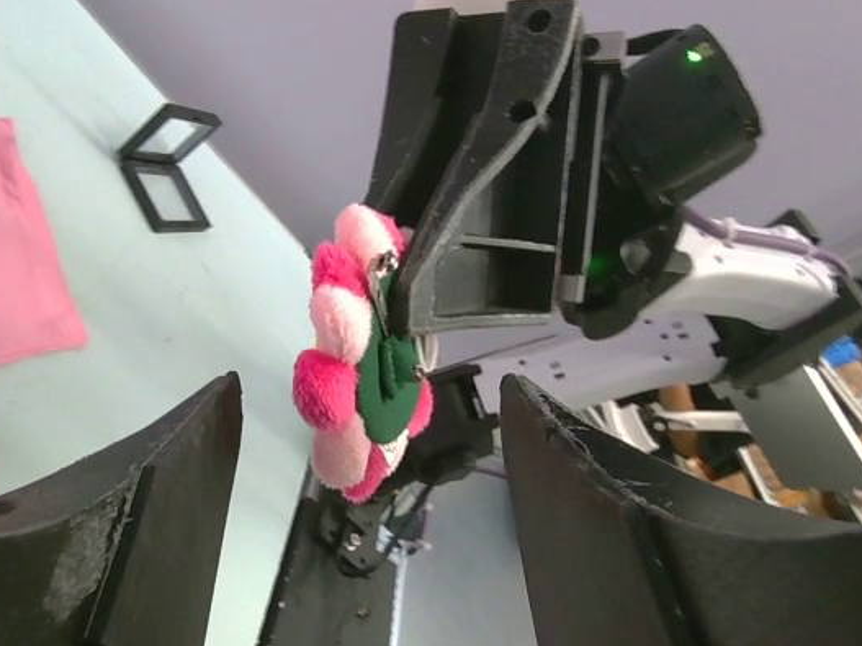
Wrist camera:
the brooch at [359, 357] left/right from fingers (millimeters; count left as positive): 2
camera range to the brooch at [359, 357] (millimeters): 127
